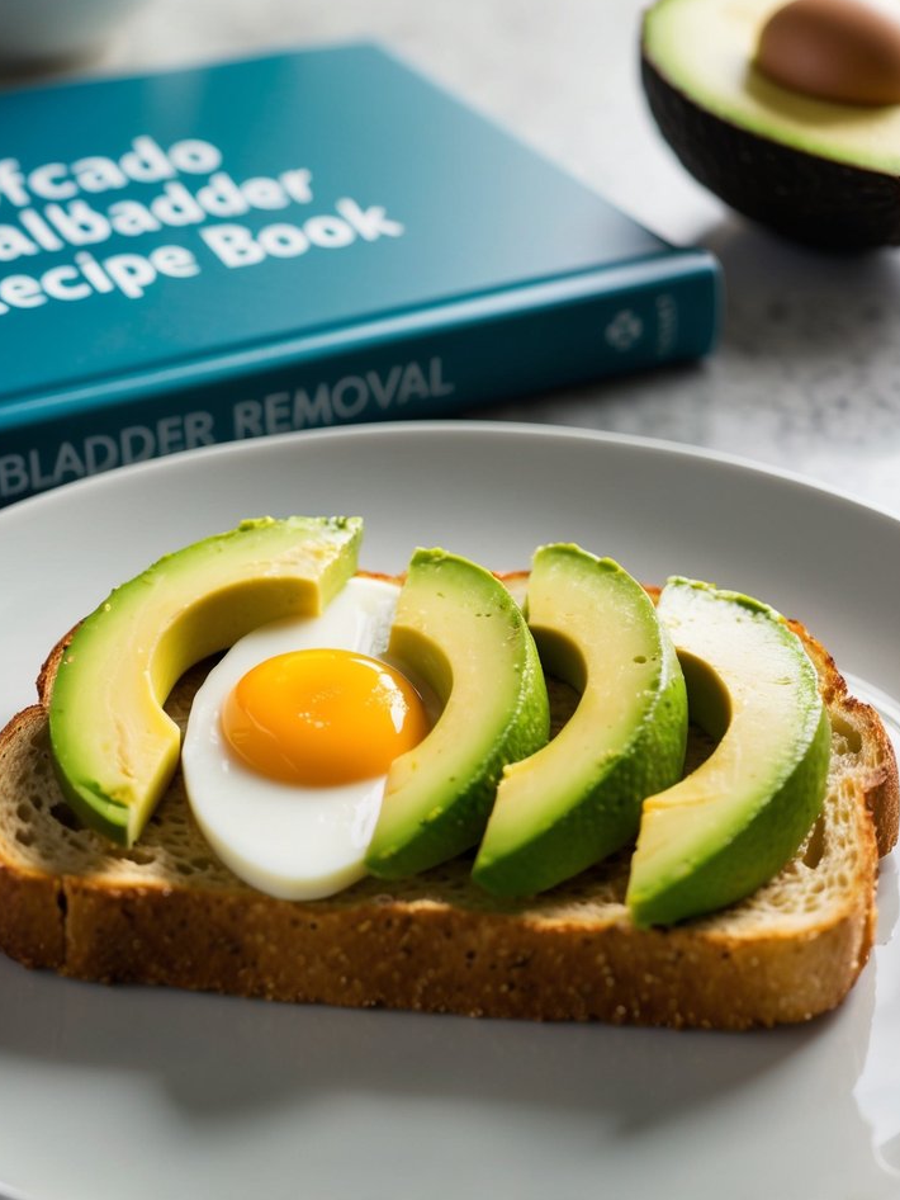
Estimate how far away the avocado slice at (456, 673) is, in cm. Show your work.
Edges: (433, 548), (400, 880)
True size ≈ 6.0 cm
Size in pixels = √((433 - 400)² + (880 - 548)²) = 334 px
Focal length ≈ 3770 px
Depth = focal length · true size / size in pixels = 3770 · 6.0 / 334 = 67.7 cm
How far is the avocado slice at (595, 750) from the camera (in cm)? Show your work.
Edges: (580, 548), (512, 900)
True size ≈ 6.3 cm
Size in pixels = √((580 - 512)² + (900 - 548)²) = 359 px
Depth = focal length · true size / size in pixels = 3770 · 6.3 / 359 = 66.2 cm
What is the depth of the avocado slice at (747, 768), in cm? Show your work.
Edges: (708, 584), (671, 926)
True size ≈ 6.0 cm
Size in pixels = √((708 - 671)² + (926 - 584)²) = 344 px
Depth = focal length · true size / size in pixels = 3770 · 6.0 / 344 = 65.8 cm
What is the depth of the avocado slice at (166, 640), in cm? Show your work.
Edges: (353, 518), (99, 832)
True size ≈ 7.4 cm
Size in pixels = √((353 - 99)² + (832 - 518)²) = 404 px
Depth = focal length · true size / size in pixels = 3770 · 7.4 / 404 = 69.1 cm
